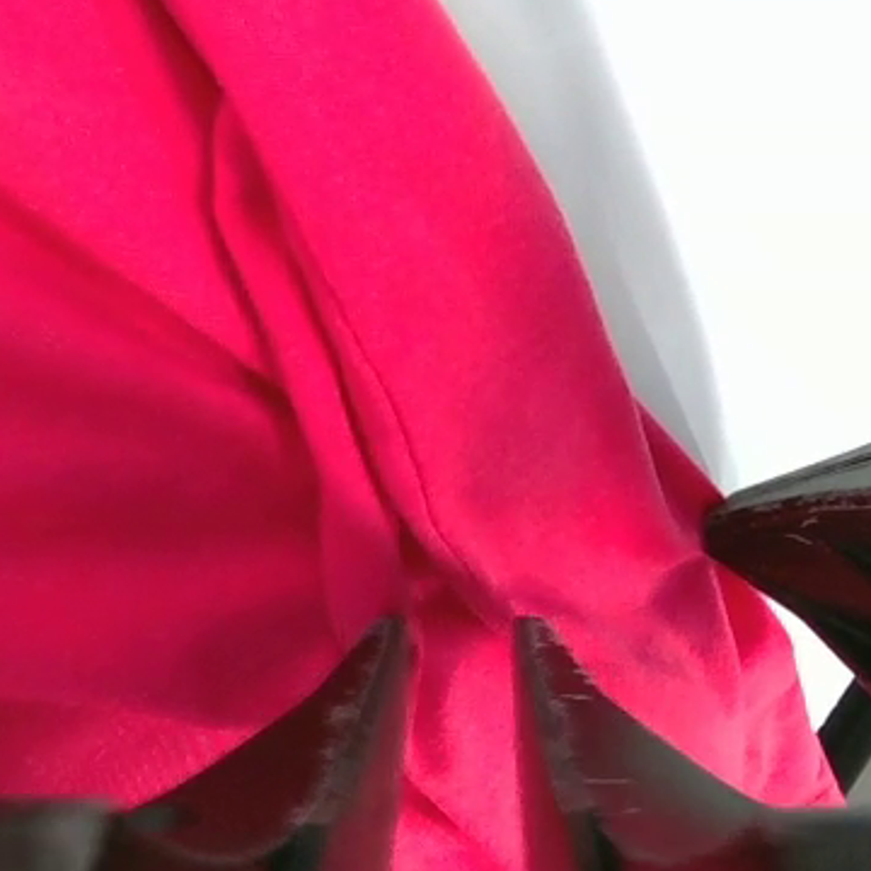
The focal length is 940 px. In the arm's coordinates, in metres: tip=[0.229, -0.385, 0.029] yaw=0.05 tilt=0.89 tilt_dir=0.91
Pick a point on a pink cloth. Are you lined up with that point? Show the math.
Pink cloth: pixel (143, 335)
Spot straight below the gripper: (420, 610)
Error right in the image ≈ -0.039 m
Error up in the image ≈ 0.046 m
Image right, in the arm's axes = (cos(yaw), sin(yaw)) = (cos(0.05), sin(0.05)) = (0.999, 0.050)
Image up, in the arm's axes = (-sin(yaw), cos(yaw)) = (-0.050, 0.999)
Move = error right · image right + error up · image up = -0.039 · (0.999, 0.050) + 0.046 · (-0.050, 0.999) = (-0.041, 0.044) m
Target = tip + move = (0.229, -0.385) + (-0.041, 0.044) = (0.188, -0.341) m
Distance to move = √((-0.041)² + 0.044²) = 0.060 m
Lined up (within 0.02 m)? 0.060 ≥ 0.02, so no
